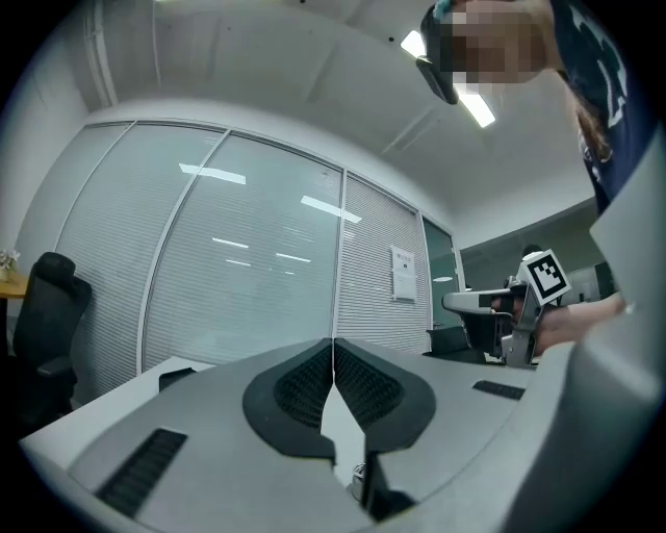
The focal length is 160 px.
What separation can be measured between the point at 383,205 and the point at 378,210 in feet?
0.42

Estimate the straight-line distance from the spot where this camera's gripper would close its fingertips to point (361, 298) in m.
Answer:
1.01

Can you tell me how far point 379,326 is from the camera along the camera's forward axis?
1.09 metres

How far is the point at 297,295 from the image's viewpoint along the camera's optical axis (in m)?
0.90

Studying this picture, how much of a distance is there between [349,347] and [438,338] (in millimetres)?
947

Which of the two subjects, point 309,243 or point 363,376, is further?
point 309,243

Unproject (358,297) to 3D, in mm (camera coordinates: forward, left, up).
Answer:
(1075, -186, -238)

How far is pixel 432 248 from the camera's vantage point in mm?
1751

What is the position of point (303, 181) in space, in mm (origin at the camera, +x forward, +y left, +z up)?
(1130, 221, 635)

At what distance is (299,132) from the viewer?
127.8 cm

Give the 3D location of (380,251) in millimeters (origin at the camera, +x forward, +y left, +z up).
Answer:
(1286, -408, 100)

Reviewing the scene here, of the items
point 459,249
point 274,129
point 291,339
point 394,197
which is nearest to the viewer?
point 291,339

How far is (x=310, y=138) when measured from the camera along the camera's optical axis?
1.32 m

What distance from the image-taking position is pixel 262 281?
2.740ft

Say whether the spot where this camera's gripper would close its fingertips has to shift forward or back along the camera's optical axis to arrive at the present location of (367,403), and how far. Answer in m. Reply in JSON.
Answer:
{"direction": "back", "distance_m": 0.046}

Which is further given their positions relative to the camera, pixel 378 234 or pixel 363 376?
pixel 378 234

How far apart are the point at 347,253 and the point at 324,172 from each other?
75.6 cm

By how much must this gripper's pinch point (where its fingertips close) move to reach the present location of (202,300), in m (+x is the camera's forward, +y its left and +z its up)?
(0.556, 0.676, -0.139)

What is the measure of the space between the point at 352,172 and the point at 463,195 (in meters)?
2.19

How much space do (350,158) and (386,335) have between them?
1.72 metres

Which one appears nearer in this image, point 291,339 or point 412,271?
point 291,339

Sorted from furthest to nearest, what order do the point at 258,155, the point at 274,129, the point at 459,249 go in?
the point at 459,249 → the point at 274,129 → the point at 258,155

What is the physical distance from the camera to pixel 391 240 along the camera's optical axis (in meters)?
1.39

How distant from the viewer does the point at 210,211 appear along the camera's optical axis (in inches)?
30.74

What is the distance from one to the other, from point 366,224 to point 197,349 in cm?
143.5

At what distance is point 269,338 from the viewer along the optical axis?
76.8 centimetres

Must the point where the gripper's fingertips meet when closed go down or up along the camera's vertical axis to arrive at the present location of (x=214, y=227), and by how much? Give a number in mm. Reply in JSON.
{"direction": "up", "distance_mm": 261}
